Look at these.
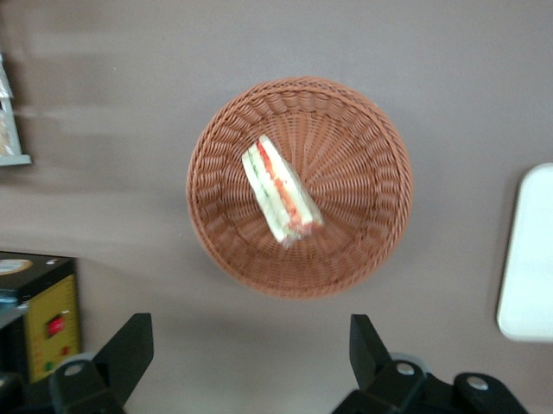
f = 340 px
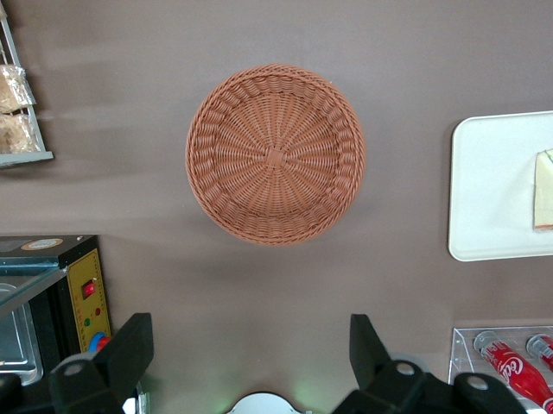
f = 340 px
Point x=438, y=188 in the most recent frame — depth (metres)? 0.610 m
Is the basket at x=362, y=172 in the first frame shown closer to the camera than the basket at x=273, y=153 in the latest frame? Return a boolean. true
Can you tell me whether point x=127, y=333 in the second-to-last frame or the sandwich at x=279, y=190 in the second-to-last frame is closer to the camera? point x=127, y=333 in the second-to-last frame
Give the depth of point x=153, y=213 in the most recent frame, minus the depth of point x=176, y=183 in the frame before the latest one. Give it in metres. 0.129 m
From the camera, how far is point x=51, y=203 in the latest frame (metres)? 0.627 m
